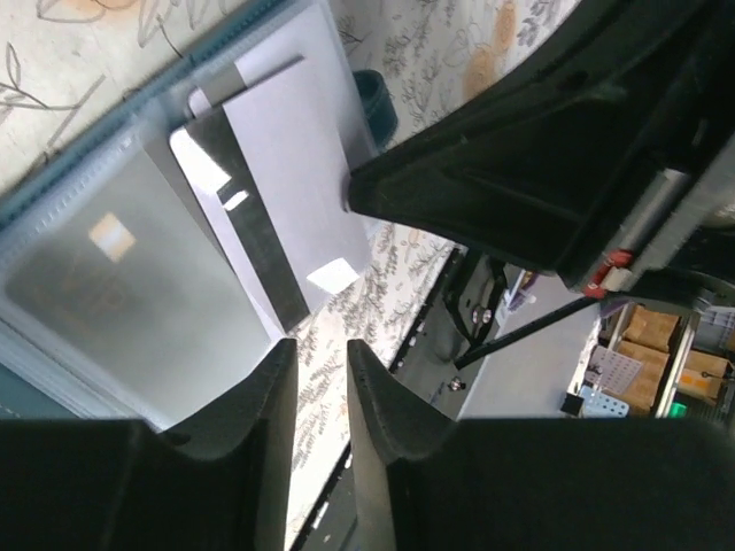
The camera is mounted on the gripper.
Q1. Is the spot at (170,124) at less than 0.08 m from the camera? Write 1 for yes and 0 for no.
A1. 0

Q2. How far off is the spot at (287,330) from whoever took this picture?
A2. 0.187 m

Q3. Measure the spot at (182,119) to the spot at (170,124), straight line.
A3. 0.004 m

